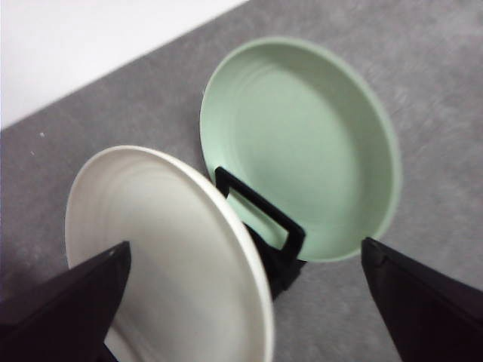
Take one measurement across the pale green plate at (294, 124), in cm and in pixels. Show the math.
Physical span ≈ 20.3 cm
Edges: (219, 66), (389, 222)
Span in the image = √((389 − 219)² + (222 − 66)²) = 231 px
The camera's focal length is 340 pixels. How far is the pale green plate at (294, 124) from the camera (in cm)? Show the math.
Distance = focal length × physical span / span in the image = 340 × 20.3 / 231 = 29.9 cm
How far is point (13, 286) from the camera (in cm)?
34.7
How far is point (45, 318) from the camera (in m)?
0.080
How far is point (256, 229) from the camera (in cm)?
35.5
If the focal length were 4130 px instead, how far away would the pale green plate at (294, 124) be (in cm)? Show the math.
Distance = focal length × physical span / span in the image = 4130 × 20.3 / 231 = 362.9 cm
